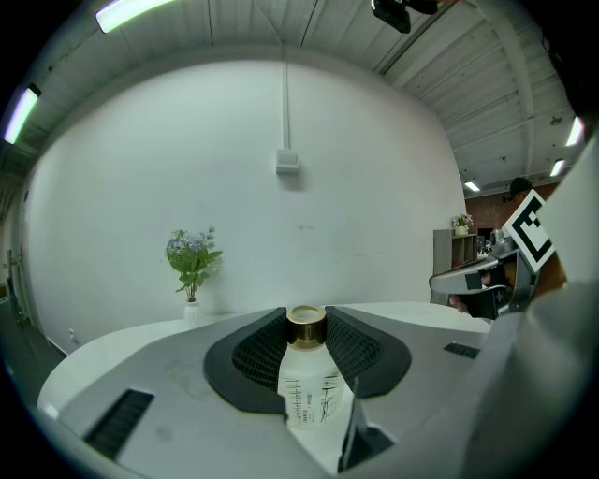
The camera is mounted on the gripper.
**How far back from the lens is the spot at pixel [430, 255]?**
Close to 756 mm.

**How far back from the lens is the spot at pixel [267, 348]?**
Close to 73 mm.

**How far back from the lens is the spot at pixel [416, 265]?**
Close to 711 mm.

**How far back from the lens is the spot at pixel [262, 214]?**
Close to 501 mm.

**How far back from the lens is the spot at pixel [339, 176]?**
Close to 584 mm.

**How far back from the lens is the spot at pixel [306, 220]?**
Close to 544 mm.

